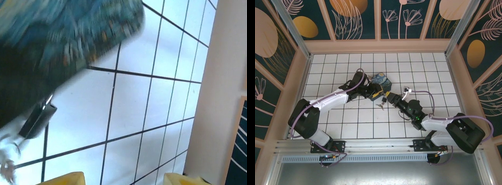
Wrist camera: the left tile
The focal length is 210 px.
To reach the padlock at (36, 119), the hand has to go left.
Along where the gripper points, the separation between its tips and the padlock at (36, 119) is four inches.
